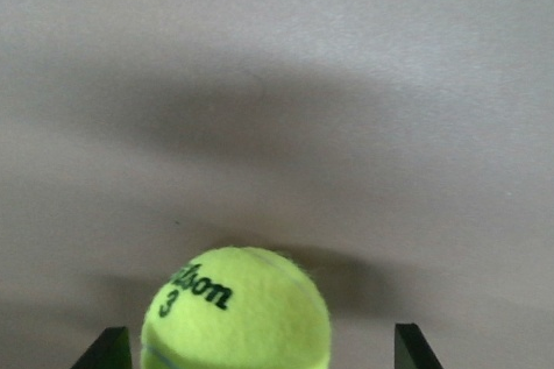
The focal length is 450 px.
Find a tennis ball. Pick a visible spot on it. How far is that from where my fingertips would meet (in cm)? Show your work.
Where the fingertips would meet: at (264, 346), depth: about 16.4 cm
Tennis ball: at (235, 334), depth: about 14.1 cm
Forward = object depth - fingertip depth = 14.1 - 16.4 = -2.3 cm
Right of the fingertips: about -0.7 cm
Down from the fingertips: about -1.2 cm
Straight-line distance = sqrt(forward^2 + right^2 + down^2) = sqrt((-2.3)^2 + (-0.7)^2 + (-1.2)^2) = 2.7 cm
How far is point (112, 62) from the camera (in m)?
0.177
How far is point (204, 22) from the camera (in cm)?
17.3
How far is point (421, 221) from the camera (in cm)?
18.4
